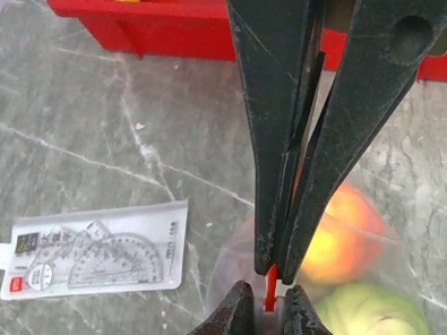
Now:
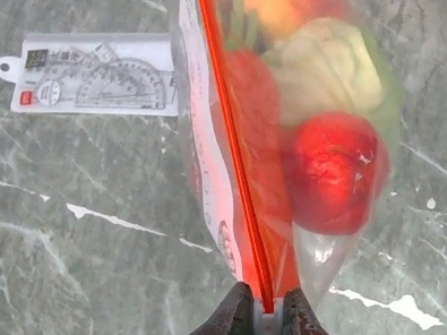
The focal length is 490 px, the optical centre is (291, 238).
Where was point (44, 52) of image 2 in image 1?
[35, 236]
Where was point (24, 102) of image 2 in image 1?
[14, 289]
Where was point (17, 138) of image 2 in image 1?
[7, 327]
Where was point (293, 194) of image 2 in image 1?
out of view
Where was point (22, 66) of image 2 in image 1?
[11, 252]
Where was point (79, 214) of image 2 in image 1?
out of view
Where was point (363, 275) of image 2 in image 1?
out of view
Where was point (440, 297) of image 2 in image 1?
out of view
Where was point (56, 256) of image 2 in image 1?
out of view
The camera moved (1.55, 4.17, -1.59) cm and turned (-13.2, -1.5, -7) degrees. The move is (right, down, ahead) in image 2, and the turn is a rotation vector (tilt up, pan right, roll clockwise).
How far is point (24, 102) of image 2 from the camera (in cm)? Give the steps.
Match in image 1: (14, 289)
Lens distortion: small
Without the rotation = (14, 289) rotated by (13.2, 1.5, 7) degrees = (31, 143)
Parallax in y = 143 - 102 = 41 px
Pixels from centre = 143 - 238 = -95 px
Depth = (focal length * move down - pixels from centre * move ahead) / parallax = (490 * 4.17 - (-95) * (-1.59)) / 41 = (2043.3 - 151.05) / 41 = 1892.25 / 41 = 46.2 cm
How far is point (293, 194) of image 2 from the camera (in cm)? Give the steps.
Match in image 1: out of view, so can't triangulate
Depth by eye ≈ 22.5 cm
